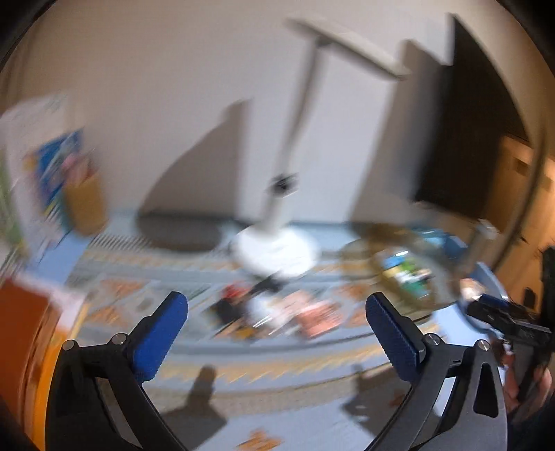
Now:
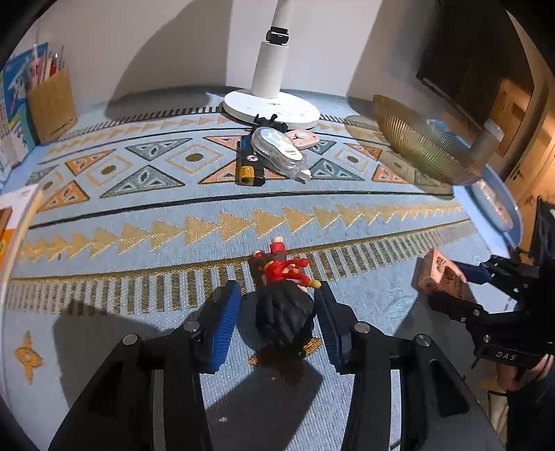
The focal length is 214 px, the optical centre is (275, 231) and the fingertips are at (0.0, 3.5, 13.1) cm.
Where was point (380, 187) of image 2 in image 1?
[353, 331]
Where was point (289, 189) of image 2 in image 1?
[276, 345]
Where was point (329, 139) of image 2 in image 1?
[319, 287]
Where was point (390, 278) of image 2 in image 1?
[339, 406]
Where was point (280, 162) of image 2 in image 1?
[270, 326]
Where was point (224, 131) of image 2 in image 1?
[233, 280]
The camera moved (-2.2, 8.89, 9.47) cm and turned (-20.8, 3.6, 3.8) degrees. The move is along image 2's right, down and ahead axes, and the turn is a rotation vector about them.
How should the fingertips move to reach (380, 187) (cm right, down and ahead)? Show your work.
In image 1: (353, 331)
Lens distortion: too large to triangulate
Depth by eye ≈ 23.7 cm
Right of the camera ≈ 13.0 cm
Down from the camera ≈ -5.5 cm
Offset = (right, down, depth) - fingertips = (13.0, -5.5, 23.7) - (0.0, 3.5, 13.1) = (13.0, -9.0, 10.6) cm
Would the fingertips close on that exact spot? no
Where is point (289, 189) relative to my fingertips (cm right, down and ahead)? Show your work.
In image 1: (276, 345)
Lens distortion: too large to triangulate
Depth by eye ≈ 19.6 cm
Right of the camera ≈ 1.4 cm
Down from the camera ≈ -4.0 cm
Offset = (right, down, depth) - fingertips = (1.4, -4.0, 19.6) - (0.0, 3.5, 13.1) = (1.4, -7.5, 6.5) cm
Would the fingertips close on that exact spot? no
